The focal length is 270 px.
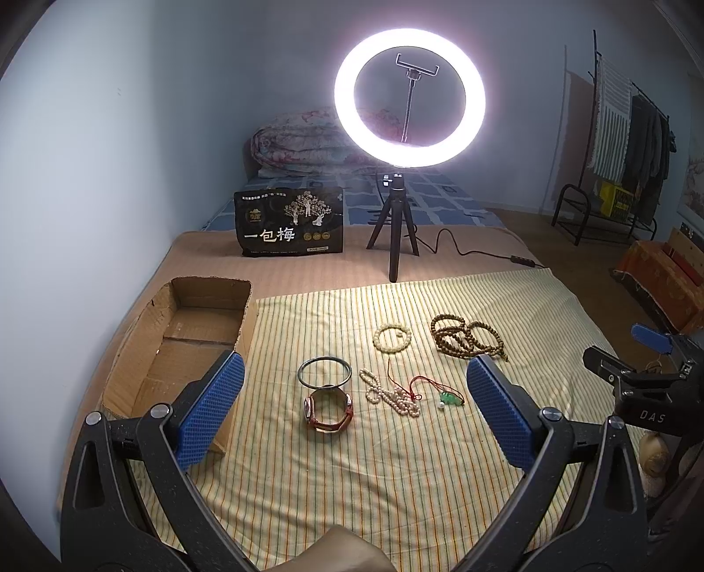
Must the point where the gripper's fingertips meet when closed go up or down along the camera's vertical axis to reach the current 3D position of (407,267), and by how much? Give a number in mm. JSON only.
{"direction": "up", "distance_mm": 57}

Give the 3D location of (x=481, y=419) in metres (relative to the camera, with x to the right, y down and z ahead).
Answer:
(0.161, 0.178, 0.279)

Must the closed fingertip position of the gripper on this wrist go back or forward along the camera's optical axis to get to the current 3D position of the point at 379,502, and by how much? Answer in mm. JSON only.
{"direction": "forward", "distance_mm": 76}

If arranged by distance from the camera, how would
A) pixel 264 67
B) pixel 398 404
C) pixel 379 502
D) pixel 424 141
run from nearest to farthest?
pixel 379 502 < pixel 398 404 < pixel 424 141 < pixel 264 67

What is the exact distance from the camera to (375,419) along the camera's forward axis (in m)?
0.29

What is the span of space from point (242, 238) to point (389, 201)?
0.32 metres

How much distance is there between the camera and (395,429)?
0.28 m

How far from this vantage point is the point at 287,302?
1.497ft

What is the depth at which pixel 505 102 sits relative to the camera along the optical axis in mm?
1337

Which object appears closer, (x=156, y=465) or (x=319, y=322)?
(x=156, y=465)

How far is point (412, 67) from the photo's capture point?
0.33 m

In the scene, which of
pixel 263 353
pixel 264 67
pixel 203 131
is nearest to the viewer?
pixel 263 353

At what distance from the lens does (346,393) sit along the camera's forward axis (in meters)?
0.32

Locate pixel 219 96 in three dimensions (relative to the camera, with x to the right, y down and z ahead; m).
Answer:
(-0.488, -0.666, 0.741)

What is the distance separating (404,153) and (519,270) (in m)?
0.38

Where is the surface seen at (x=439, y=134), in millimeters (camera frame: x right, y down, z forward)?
(148, -246, 401)

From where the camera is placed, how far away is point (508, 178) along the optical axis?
1.68m

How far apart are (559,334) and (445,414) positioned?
0.29m

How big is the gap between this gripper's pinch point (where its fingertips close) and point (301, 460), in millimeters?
209

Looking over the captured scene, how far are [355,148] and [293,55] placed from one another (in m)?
0.71

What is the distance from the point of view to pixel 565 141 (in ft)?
4.80

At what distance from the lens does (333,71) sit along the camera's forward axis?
117.0 cm

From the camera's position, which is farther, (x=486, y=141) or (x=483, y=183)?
(x=483, y=183)

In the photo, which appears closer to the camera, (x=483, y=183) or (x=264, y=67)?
(x=264, y=67)

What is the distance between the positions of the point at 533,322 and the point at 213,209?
0.97 m

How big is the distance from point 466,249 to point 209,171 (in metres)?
0.83

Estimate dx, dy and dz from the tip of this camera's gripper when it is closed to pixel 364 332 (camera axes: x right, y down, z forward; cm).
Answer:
(1.8, 4.7, 27.7)
